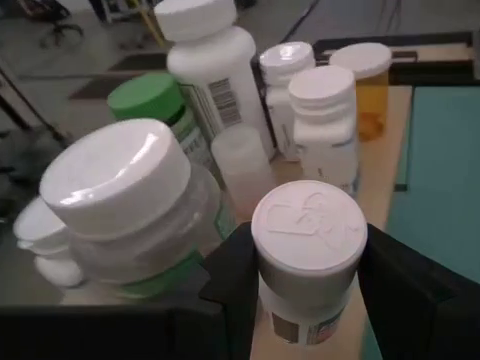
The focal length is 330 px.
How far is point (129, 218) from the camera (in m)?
0.11
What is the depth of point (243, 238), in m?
0.09
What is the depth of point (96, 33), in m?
4.39
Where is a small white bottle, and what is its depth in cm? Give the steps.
Location: (288, 58)
Edge pixels: (287, 43), (287, 160)
Size in pixels = 160 - 43 = 117 px
True size: about 9.0 cm
Distance from the camera = focal length * true size / size in pixels = 330 * 9.0 / 117 = 25.4 cm
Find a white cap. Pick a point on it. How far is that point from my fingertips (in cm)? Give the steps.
Where the fingertips would meet: pixel (308, 239), depth: about 11.0 cm
White cap: pixel (114, 180), depth: about 10.3 cm
Forward = object depth - fingertip depth = 10.3 - 11.0 = -0.7 cm
Right of the fingertips: about -6.3 cm
Down from the fingertips: about -2.0 cm
Distance = sqrt(forward^2 + right^2 + down^2) = sqrt((-0.7)^2 + (-6.3)^2 + (-2.0)^2) = 6.6 cm
